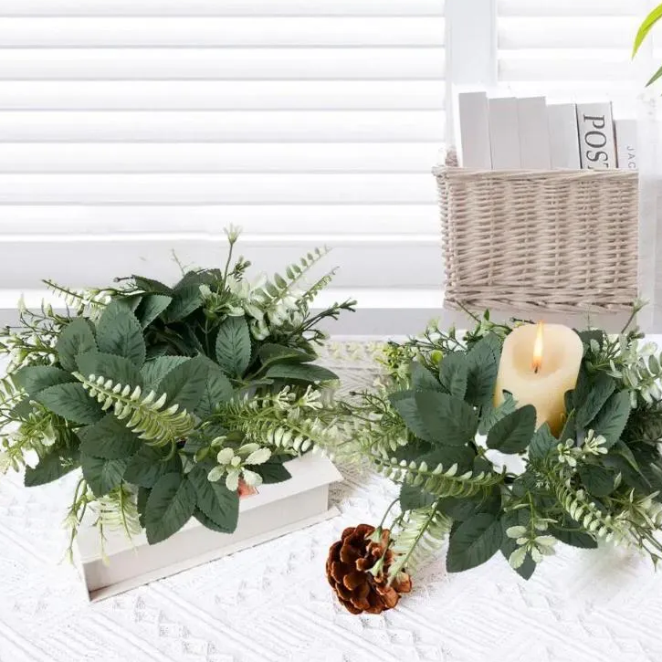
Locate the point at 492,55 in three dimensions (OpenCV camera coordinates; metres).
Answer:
(0.34, -0.58, 1.84)

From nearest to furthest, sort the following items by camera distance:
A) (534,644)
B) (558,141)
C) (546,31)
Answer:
1. (534,644)
2. (558,141)
3. (546,31)

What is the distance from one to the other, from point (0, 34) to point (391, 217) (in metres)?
0.94

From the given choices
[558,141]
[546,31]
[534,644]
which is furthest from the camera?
[546,31]

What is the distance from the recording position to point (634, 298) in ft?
5.12

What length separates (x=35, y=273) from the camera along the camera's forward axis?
206 centimetres

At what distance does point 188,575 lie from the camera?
0.59m

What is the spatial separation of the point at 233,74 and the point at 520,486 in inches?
60.6

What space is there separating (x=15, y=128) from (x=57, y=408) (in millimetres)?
1545

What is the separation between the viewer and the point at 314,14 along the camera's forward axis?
1.87 m

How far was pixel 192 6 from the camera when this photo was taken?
1.88 meters

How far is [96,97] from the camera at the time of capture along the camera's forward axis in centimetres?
194

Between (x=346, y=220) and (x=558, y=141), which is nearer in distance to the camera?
(x=558, y=141)

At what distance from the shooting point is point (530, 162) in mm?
1470

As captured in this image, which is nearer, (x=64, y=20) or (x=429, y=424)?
(x=429, y=424)

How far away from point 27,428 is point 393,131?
1472 mm

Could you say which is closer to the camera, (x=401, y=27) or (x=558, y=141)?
(x=558, y=141)

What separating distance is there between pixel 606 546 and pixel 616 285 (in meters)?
1.04

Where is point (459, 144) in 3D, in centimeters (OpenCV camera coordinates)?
(22, -32, 150)

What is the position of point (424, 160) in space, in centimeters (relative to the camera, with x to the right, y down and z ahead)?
(21, -38, 198)

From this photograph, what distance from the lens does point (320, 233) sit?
6.69 feet

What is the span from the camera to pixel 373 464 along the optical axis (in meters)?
0.60

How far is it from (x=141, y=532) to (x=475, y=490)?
22 centimetres
